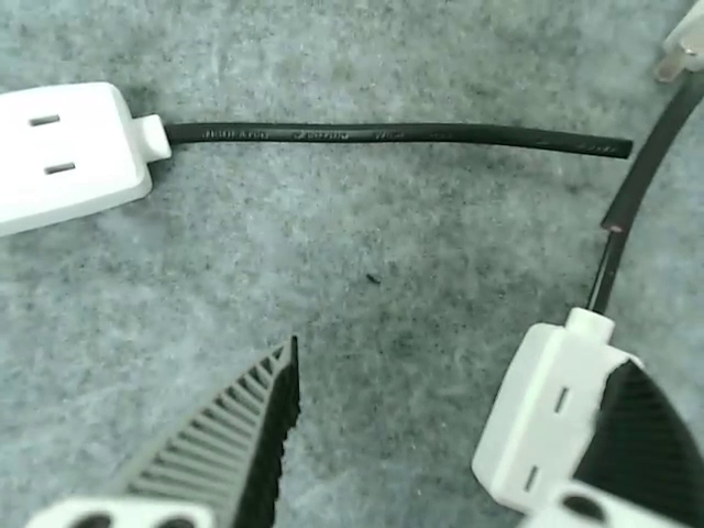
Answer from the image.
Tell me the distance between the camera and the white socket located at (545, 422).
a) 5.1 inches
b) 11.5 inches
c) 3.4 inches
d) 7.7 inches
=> a)
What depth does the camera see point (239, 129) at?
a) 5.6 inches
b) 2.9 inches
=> a)
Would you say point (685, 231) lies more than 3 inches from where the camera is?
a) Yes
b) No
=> a)
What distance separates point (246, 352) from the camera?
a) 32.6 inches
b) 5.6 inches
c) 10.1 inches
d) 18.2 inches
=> b)
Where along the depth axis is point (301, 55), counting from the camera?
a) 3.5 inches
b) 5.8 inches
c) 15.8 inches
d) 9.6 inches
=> b)
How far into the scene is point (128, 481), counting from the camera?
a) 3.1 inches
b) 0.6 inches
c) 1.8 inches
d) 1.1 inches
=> a)
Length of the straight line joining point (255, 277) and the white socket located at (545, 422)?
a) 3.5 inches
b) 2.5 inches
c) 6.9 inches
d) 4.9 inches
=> a)
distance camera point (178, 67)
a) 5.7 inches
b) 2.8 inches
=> a)
